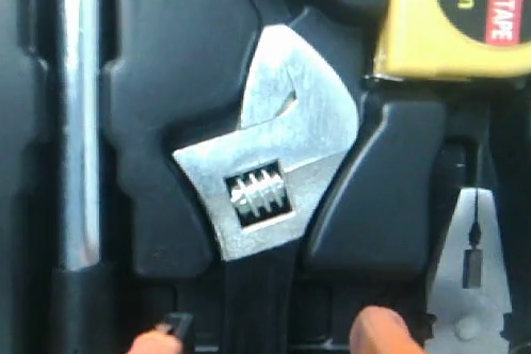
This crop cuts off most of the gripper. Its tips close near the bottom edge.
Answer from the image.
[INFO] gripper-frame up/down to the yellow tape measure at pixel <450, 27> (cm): 6.9 up
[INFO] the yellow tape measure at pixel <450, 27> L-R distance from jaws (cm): 4.4 right
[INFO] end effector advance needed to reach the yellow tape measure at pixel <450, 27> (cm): 3.9
